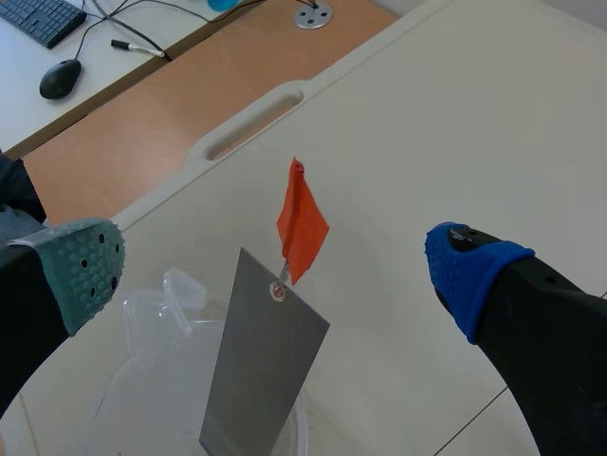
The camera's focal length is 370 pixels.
Given the plate at (x=261, y=370) and the surface at (x=437, y=141), the farther one from the lens is the surface at (x=437, y=141).
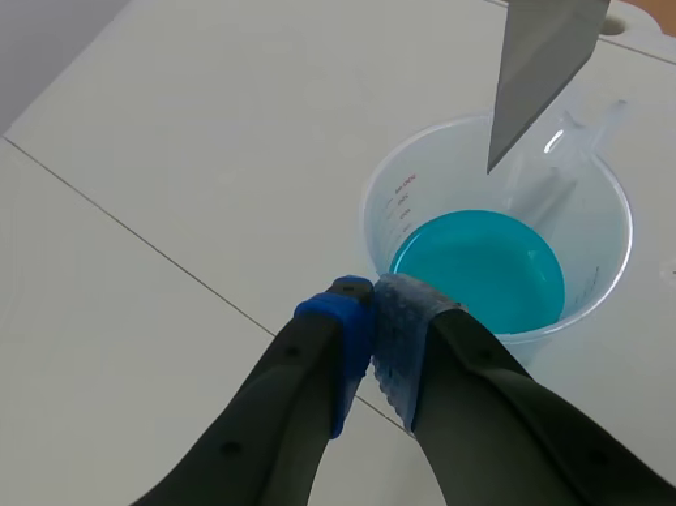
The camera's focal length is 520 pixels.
Given the blue solution at (x=480, y=269) and the surface at (x=409, y=343), the farther one from the lens is the blue solution at (x=480, y=269).
